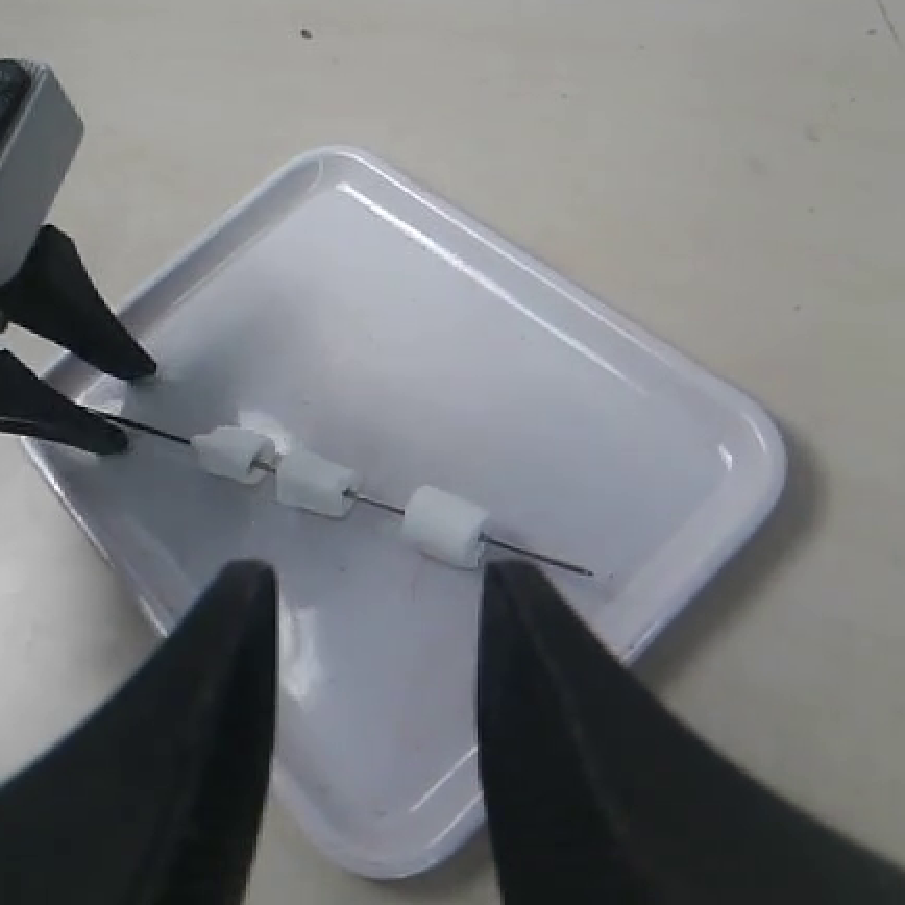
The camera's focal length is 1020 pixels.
Question: Which side would I find the metal skewer at x=130, y=424 on relative to my fingers, left or right?
A) left
B) right
Answer: A)

Question: Moving forward 0.5 meters along where it's aimed, does the hand stay short of the metal skewer at x=130, y=424?
A) Yes
B) No
Answer: B)

